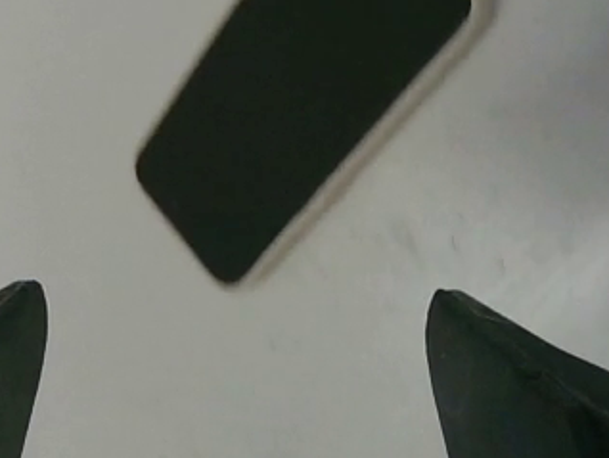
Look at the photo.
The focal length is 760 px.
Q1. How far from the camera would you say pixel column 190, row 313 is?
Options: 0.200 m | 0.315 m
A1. 0.315 m

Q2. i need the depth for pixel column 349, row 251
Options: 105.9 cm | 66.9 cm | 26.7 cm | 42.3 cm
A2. 26.7 cm

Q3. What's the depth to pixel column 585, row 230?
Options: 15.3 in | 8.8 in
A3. 8.8 in

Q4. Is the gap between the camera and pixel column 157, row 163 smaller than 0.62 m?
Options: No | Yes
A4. Yes

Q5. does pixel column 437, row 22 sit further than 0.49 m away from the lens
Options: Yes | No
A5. No

